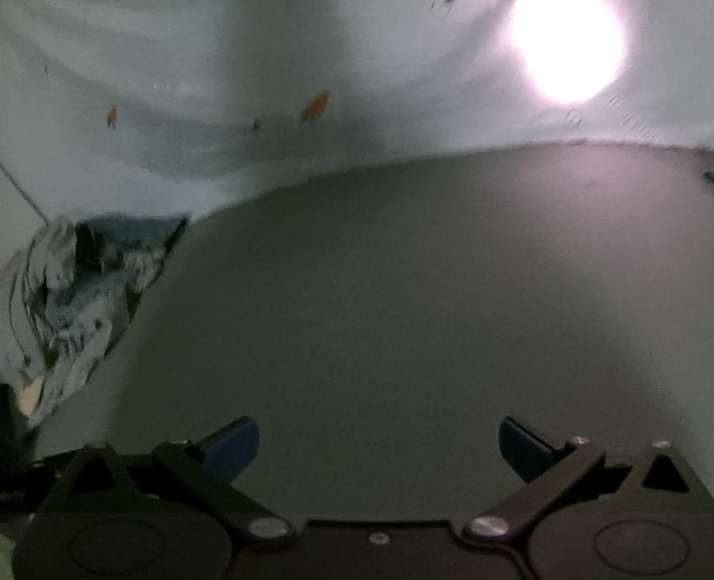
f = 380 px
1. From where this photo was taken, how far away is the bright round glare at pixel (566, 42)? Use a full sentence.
The depth of the bright round glare at pixel (566, 42) is 0.425 m.
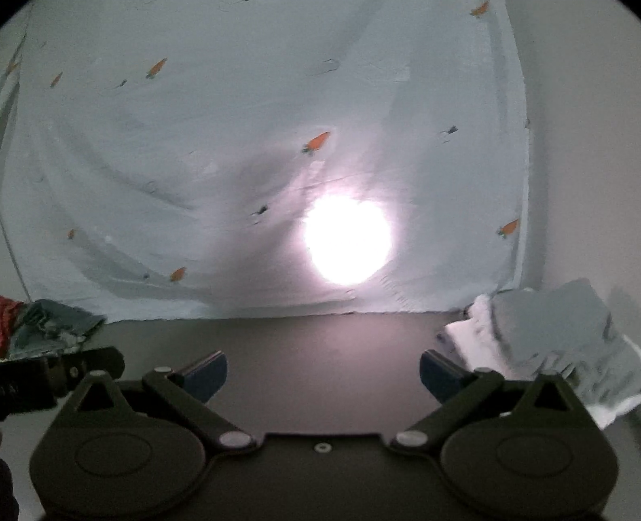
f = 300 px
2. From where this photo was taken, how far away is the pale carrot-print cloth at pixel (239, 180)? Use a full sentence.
The depth of the pale carrot-print cloth at pixel (239, 180) is 0.637 m.
